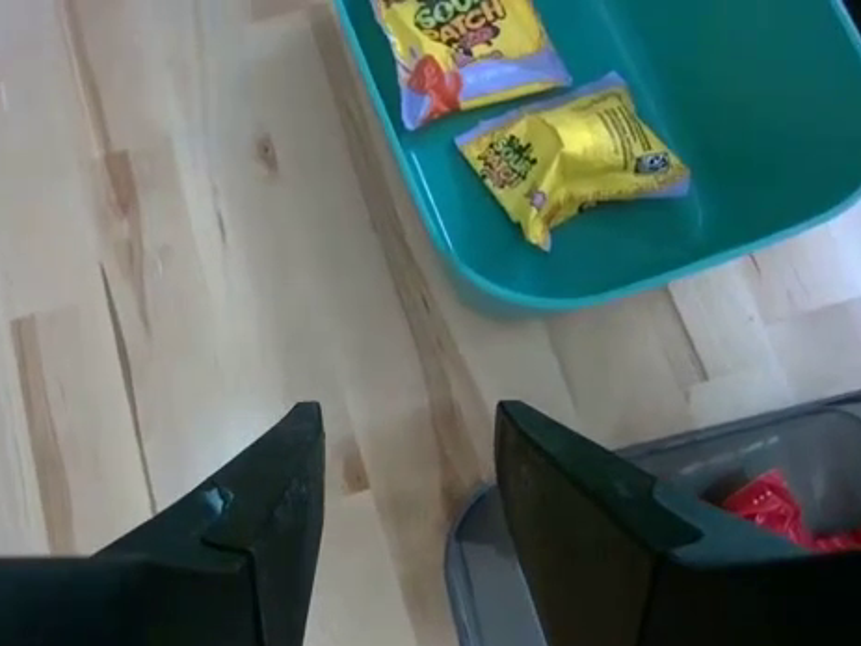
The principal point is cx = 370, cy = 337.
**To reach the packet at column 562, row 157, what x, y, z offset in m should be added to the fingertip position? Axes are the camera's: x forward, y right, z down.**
(0.124, 0.065, -0.086)

